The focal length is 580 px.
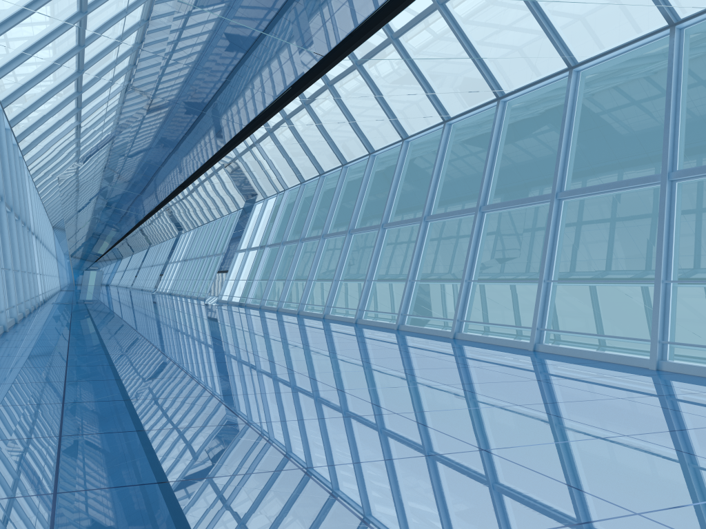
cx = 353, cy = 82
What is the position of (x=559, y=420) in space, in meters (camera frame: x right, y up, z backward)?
(1.34, -2.19, -3.78)

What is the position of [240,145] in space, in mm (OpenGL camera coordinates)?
(-2394, -1346, -12474)

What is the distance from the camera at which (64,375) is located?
16.6 ft

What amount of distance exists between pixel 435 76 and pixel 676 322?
50.2 meters

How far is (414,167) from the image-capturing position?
4159 centimetres

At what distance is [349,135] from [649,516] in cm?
1122

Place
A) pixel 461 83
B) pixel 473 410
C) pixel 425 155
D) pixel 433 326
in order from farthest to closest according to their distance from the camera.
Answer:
pixel 425 155 → pixel 433 326 → pixel 461 83 → pixel 473 410

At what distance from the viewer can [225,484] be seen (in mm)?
2418

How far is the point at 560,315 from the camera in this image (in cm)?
4403

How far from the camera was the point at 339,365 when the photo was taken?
6157 mm

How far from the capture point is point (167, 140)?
13051 mm

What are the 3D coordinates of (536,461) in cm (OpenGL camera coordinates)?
(90, -186, -286)

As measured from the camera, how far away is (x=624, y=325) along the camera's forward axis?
1823 inches

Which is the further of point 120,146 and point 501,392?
point 120,146

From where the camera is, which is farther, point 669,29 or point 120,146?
point 120,146

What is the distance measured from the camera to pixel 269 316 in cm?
1528

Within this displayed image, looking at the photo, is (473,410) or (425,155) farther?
(425,155)

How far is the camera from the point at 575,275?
45.9m

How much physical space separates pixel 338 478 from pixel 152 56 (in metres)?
7.09

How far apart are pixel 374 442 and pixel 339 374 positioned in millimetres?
2550

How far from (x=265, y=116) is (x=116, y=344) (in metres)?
4.38

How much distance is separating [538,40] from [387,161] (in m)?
33.5

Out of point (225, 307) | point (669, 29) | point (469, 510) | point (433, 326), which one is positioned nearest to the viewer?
point (469, 510)
